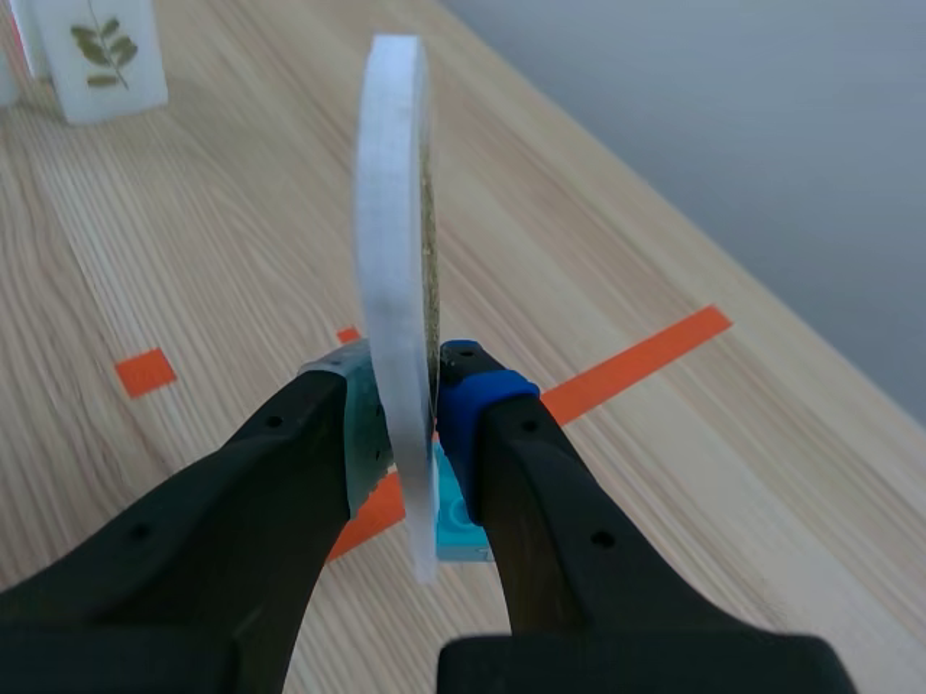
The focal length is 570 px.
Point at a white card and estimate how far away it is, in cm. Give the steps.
Pixel: (102, 42)
Edges: (49, 64), (158, 42)
Size in the image = √((158 − 49)² + (64 − 42)²) = 111 px
Physical size ≈ 5.9 cm
Distance = focal length × physical size ÷ size in the image = 570 × 5.9 ÷ 111 = 30.3 cm
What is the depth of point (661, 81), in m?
0.487
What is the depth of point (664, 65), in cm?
48.0
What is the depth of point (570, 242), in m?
0.385
